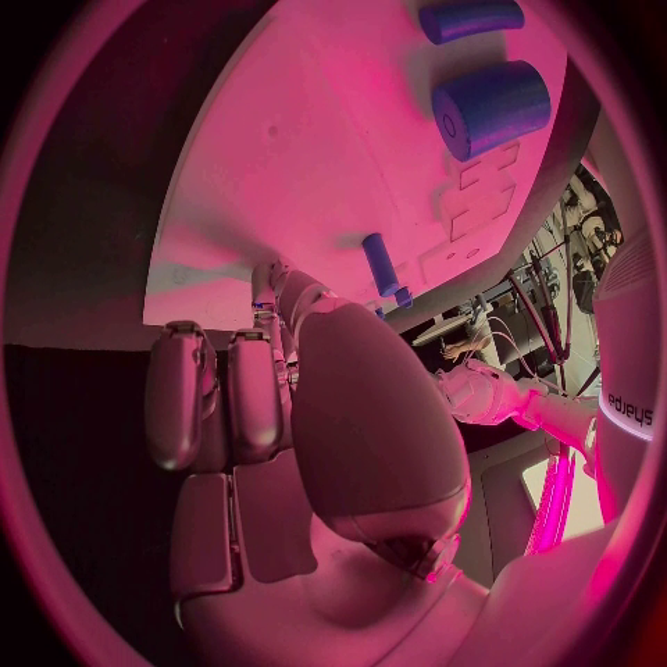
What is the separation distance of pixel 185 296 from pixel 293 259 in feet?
0.339

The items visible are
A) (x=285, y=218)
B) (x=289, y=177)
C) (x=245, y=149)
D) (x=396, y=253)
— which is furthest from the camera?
(x=396, y=253)

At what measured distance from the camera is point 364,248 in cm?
13.8

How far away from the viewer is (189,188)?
0.067 meters

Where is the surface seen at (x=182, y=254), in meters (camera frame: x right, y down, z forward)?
(-0.098, -0.042, 0.100)

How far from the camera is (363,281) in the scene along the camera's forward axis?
21.6 centimetres

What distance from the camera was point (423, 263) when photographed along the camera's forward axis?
0.710ft

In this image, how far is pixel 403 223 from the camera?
14.4 cm

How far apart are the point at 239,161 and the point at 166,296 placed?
0.124m

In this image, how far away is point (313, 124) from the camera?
65 millimetres

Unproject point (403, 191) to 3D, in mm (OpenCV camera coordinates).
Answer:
(54, -80, 112)

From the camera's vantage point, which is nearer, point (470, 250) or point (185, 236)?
point (185, 236)

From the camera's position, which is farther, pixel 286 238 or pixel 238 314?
pixel 238 314

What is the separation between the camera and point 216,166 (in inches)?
2.55

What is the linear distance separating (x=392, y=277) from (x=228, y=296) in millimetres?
145

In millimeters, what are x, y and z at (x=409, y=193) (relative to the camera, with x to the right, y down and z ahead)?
(60, -81, 115)

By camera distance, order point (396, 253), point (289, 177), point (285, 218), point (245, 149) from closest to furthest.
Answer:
point (245, 149) → point (289, 177) → point (285, 218) → point (396, 253)

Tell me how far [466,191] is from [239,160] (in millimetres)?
151

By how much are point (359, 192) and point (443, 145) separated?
0.063 m

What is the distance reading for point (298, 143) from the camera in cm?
7.1

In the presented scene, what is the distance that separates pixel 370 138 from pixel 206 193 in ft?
0.288

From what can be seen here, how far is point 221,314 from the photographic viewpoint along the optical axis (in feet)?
0.625

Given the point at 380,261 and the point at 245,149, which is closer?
the point at 245,149
